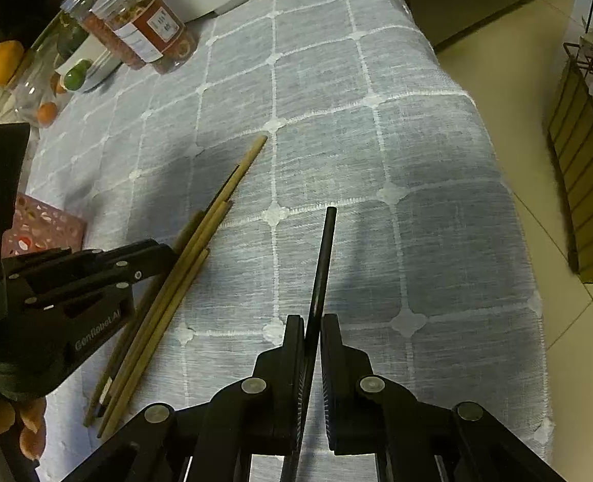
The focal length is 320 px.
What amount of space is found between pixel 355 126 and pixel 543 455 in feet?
0.738

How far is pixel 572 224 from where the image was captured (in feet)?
1.180

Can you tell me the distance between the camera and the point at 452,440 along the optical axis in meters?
0.058

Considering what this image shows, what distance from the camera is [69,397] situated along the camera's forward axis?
233mm

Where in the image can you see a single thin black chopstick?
(323, 262)

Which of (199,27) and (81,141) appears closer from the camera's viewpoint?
(199,27)

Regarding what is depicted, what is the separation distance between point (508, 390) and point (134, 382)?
0.245m

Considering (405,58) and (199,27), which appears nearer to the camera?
(405,58)

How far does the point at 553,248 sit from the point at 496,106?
275mm

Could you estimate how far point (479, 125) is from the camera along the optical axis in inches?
6.38

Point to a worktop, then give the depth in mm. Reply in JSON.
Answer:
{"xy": [440, 150], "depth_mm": 163}

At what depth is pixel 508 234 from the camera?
138 millimetres

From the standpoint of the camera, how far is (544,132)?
1.339ft

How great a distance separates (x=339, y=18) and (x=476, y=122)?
0.492ft

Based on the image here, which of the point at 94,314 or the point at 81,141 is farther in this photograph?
the point at 81,141

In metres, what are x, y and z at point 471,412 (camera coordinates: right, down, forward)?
(0.042, 0.042, 0.060)

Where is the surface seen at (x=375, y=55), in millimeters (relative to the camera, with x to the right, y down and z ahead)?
(56, -135, 195)

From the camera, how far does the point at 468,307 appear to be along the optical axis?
0.447 ft

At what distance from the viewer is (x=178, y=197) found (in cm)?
23.1
